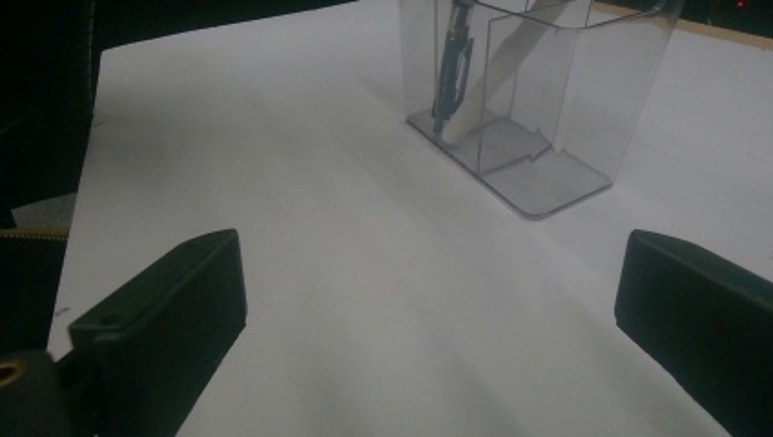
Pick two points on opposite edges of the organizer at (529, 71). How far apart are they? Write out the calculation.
True size ~ 12.9 cm
Edges: (407, 109), (640, 109)
Size in pixels = 640 - 407 = 233 px
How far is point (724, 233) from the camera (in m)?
0.175
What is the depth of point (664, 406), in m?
0.119
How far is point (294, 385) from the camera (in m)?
0.135
